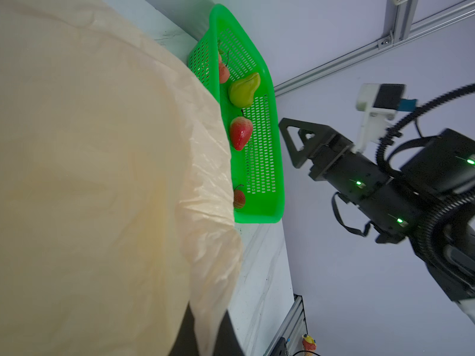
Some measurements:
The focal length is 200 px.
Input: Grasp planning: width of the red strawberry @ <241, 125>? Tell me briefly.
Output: About 5.5 cm, judging by the image.
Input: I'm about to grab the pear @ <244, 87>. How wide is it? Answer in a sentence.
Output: That'd be about 7.6 cm.
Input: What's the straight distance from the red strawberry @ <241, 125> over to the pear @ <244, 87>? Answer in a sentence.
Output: I'd say 9.3 cm.
